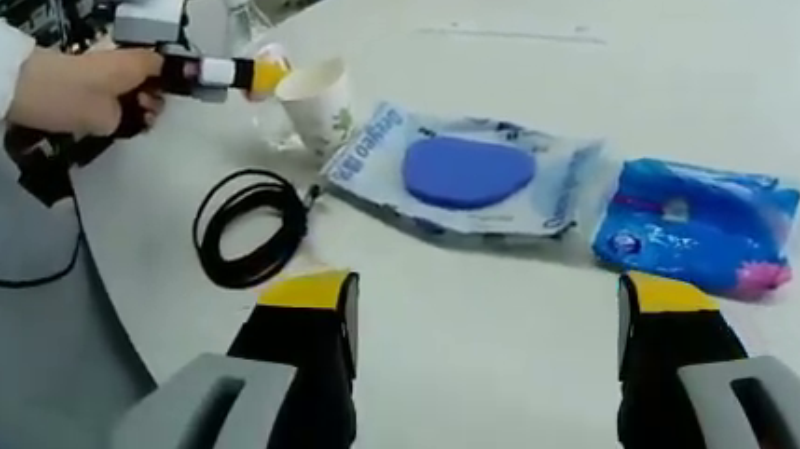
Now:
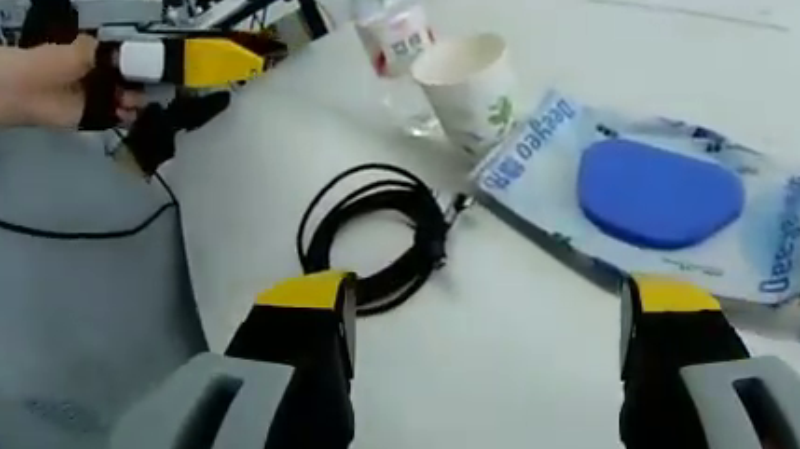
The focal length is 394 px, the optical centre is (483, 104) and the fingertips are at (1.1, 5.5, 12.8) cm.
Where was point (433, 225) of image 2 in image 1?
[296, 211]
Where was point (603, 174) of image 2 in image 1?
[423, 162]
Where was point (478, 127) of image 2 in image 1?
[325, 132]
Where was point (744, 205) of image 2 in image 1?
[536, 173]
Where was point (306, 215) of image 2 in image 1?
[198, 216]
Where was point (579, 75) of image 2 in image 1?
[408, 91]
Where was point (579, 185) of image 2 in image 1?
[404, 171]
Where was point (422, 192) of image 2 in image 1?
[287, 189]
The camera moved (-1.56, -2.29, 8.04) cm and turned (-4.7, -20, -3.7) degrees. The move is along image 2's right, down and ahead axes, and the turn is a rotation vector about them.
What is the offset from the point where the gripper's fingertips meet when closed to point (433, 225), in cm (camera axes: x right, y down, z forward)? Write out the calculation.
Same point in image 1: (296, 211)
Lens distortion: too large to triangulate
Depth by eye ≈ 23.3 cm
Right of the camera ≈ -3.1 cm
Down from the camera ≈ 7.4 cm
From the fingertips = (right, down, depth) - fingertips = (-3.1, 7.4, 23.3) - (1.1, 5.5, 12.8) = (-4.2, 1.9, 10.5) cm
If I closed now, would that point be between the fingertips? no
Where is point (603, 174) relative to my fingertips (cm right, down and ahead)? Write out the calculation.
Same point in image 1: (423, 162)
Lens distortion: too large to triangulate
Depth by eye ≈ 23.5 cm
Right of the camera ≈ 7.5 cm
Down from the camera ≈ 4.4 cm
From the fingertips = (right, down, depth) - fingertips = (7.5, 4.4, 23.5) - (1.1, 5.5, 12.8) = (6.4, -1.1, 10.7) cm
If I closed now, would that point be between the fingertips? no
